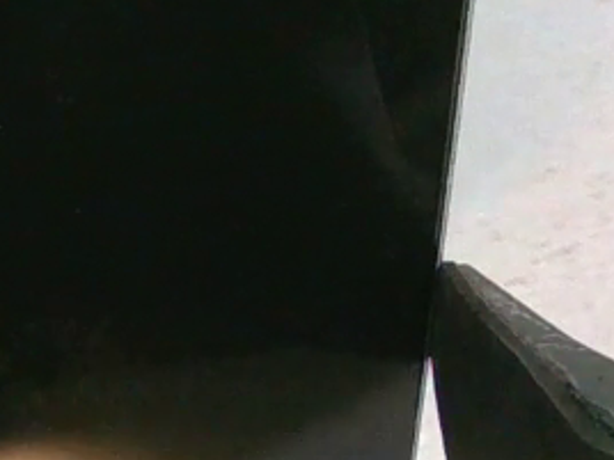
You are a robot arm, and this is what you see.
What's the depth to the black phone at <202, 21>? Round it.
11 centimetres
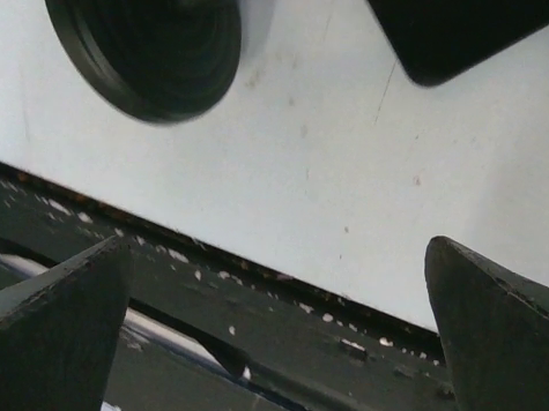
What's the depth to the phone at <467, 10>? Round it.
22 centimetres
